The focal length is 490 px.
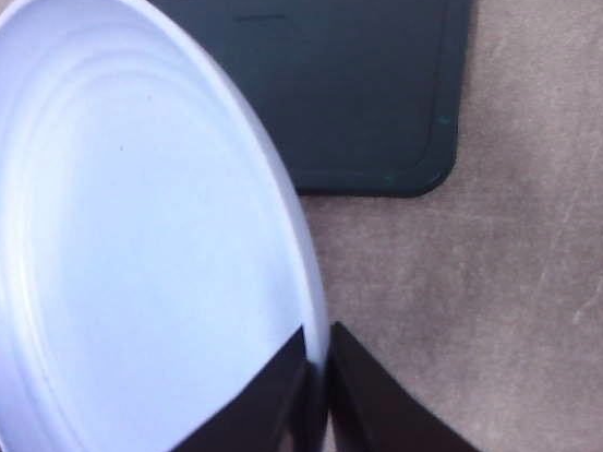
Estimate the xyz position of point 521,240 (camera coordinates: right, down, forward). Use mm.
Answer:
(101, 7, 223)

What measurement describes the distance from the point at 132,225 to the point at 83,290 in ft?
0.149

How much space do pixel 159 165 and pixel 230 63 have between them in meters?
0.181

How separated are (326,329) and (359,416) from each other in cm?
2.8

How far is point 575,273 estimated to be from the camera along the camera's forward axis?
210 millimetres

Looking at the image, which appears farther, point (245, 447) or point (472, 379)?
point (472, 379)

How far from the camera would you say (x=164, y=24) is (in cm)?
11.6

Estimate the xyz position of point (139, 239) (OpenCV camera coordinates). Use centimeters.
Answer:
(-5.7, 0.5, 17.6)

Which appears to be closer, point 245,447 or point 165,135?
point 245,447

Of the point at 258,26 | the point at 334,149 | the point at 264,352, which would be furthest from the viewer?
the point at 258,26

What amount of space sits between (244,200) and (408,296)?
0.126 metres

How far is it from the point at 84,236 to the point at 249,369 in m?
0.093

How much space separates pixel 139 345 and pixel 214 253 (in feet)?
0.191

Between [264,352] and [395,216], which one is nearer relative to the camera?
[264,352]

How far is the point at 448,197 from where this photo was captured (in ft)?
0.795

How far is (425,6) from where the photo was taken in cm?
27.5

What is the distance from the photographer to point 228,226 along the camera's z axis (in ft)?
0.473

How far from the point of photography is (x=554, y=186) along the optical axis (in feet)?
0.735

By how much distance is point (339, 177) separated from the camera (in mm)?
263

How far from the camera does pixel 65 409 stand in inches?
8.26

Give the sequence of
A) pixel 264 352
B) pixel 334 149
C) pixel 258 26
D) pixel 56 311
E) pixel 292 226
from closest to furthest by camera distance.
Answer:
pixel 292 226 → pixel 264 352 → pixel 56 311 → pixel 334 149 → pixel 258 26

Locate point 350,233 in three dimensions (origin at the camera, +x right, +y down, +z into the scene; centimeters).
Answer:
(2.6, 0.4, 25.8)

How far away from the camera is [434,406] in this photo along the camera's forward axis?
0.217 meters
